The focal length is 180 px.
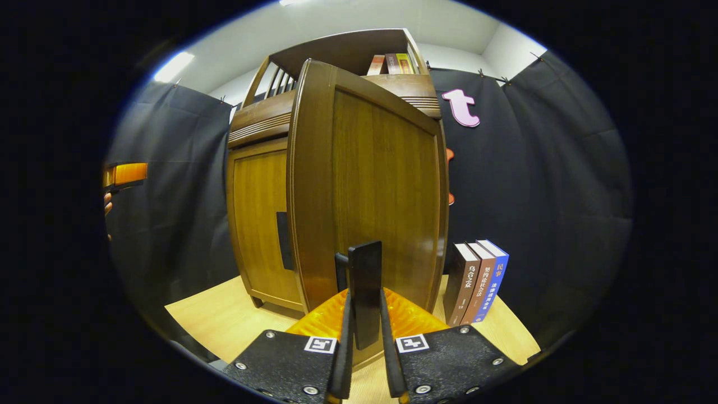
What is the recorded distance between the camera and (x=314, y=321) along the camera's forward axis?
3.45 inches

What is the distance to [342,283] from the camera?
0.546 ft

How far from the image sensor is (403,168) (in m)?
0.248

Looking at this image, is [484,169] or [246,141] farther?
[484,169]

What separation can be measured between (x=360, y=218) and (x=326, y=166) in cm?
7.2

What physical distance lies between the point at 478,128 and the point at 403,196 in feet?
2.769

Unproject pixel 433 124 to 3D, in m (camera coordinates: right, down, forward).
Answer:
(0.146, -0.186, 0.304)

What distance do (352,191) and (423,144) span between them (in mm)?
188

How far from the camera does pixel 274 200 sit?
1.300ft

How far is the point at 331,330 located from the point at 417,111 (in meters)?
0.348

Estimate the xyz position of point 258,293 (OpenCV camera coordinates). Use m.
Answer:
(-0.340, 0.329, 0.457)

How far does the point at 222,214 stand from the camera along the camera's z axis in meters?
0.919

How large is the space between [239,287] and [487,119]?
5.226ft

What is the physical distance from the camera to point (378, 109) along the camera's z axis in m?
0.205

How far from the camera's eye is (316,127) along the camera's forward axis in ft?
0.484

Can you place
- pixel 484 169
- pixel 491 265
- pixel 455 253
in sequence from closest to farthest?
pixel 491 265, pixel 455 253, pixel 484 169

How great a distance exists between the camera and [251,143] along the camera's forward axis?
0.399 meters

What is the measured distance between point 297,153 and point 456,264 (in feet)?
1.741

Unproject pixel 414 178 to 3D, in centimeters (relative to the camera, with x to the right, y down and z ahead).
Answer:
(8.3, -5.0, 26.8)

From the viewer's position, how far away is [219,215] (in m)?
0.911

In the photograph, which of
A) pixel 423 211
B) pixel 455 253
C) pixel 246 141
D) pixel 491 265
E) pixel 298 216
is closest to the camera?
pixel 298 216

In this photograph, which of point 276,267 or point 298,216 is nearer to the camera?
point 298,216

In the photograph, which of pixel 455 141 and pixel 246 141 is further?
pixel 455 141
